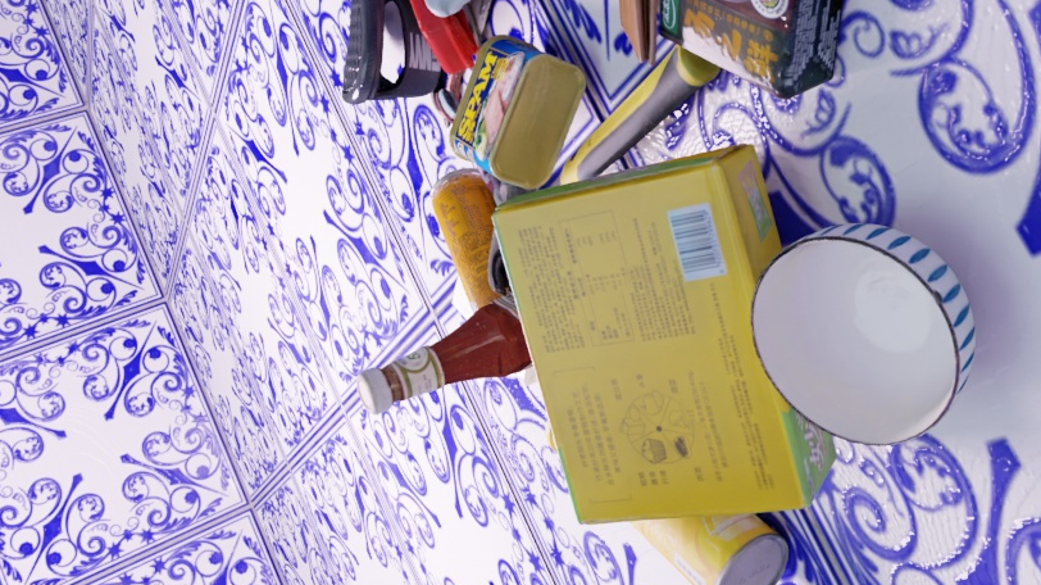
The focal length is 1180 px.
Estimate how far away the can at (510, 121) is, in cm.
87.1
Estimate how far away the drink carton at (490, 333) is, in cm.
106.0
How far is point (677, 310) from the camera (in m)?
0.683
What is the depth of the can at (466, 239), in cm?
102.1
